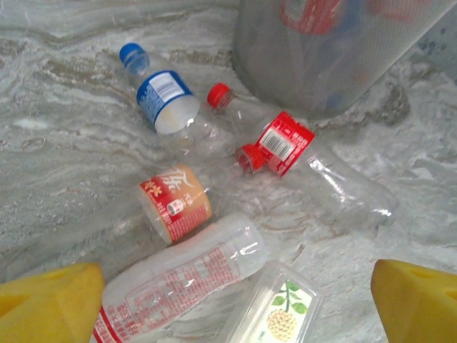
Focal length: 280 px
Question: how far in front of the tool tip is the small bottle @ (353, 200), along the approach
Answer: Looks like 18.3 centimetres.

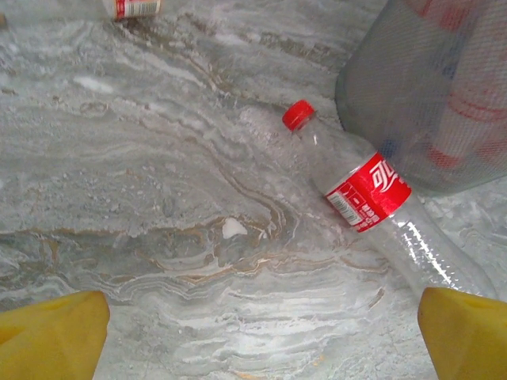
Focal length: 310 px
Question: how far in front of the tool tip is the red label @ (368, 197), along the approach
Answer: Looks like 16.3 centimetres.

